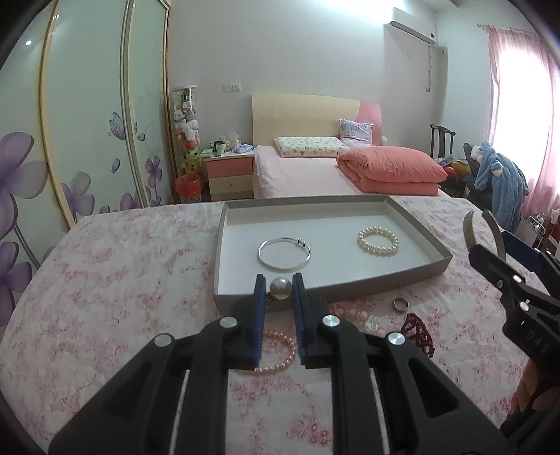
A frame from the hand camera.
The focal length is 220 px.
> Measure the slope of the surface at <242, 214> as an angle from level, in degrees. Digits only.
47
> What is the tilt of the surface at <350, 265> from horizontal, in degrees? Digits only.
1
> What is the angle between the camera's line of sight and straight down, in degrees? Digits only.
58
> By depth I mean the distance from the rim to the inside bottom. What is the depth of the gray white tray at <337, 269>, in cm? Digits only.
3
